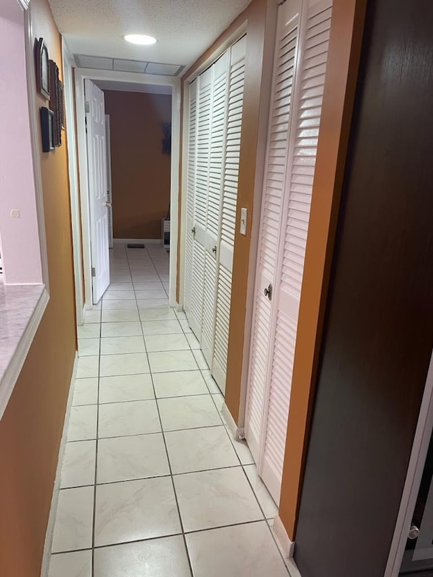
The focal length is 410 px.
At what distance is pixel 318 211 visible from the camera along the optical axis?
4.26 ft

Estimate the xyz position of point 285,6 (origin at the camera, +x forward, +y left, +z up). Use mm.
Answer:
(1609, -269, 1094)

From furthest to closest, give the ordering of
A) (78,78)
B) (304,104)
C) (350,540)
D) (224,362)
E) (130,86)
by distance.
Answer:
(130,86) > (78,78) > (224,362) > (304,104) > (350,540)

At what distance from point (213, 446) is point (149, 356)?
110cm

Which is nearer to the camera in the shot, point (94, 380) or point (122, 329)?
point (94, 380)

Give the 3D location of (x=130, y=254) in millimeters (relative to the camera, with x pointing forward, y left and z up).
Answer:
(6293, 1309, 513)

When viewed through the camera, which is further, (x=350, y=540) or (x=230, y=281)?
(x=230, y=281)

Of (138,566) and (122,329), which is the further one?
(122,329)

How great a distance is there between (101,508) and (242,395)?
839 millimetres

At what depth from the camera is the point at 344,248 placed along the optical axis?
1.21 metres

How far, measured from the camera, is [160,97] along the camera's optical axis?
6.55 meters

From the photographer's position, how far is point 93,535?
5.44 feet

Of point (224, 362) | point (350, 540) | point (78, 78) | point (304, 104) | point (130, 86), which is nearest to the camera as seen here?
point (350, 540)

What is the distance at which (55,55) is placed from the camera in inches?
89.6

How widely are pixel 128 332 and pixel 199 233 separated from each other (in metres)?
1.05

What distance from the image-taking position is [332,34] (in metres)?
1.20

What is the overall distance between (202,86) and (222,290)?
1.57m

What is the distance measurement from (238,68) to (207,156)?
2.56ft

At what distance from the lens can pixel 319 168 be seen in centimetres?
129

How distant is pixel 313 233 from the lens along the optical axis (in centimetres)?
134

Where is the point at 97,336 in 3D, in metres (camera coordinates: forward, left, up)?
(3.45, 0.99, -0.40)

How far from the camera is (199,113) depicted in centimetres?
313

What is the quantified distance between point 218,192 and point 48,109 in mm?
1116
